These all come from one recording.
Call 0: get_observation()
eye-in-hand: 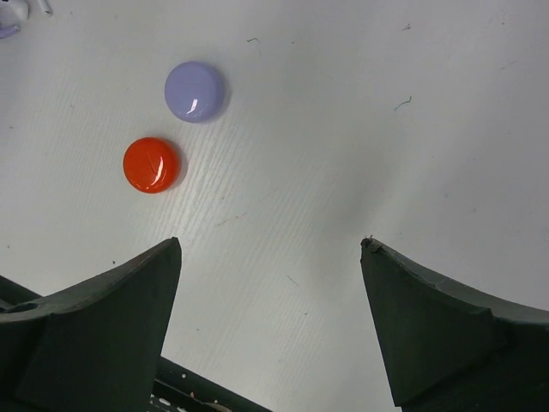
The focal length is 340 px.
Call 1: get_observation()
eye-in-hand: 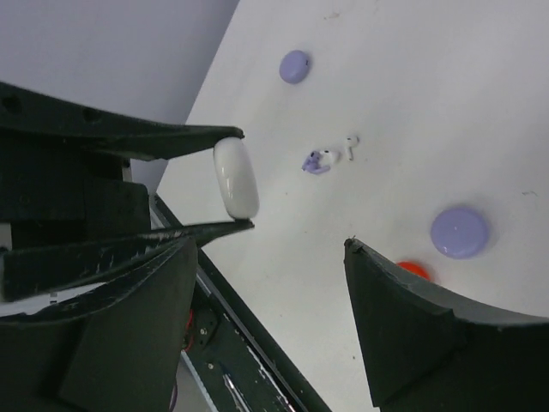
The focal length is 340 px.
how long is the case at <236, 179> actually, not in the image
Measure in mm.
45 mm
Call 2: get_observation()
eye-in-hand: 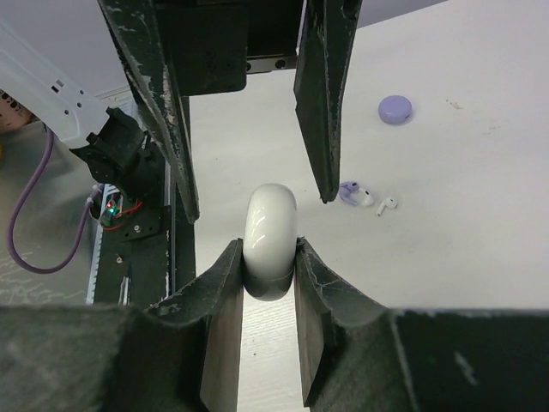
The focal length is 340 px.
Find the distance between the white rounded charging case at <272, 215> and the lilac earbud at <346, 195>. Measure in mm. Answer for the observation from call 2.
359 mm
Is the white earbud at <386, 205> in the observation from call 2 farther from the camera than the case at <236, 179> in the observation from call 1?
yes
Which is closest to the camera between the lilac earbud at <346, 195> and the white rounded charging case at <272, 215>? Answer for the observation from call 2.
the white rounded charging case
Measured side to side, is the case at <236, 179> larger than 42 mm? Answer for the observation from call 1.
no
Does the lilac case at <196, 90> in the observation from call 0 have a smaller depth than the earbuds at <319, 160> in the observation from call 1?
yes
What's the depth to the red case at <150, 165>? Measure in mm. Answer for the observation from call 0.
287 mm
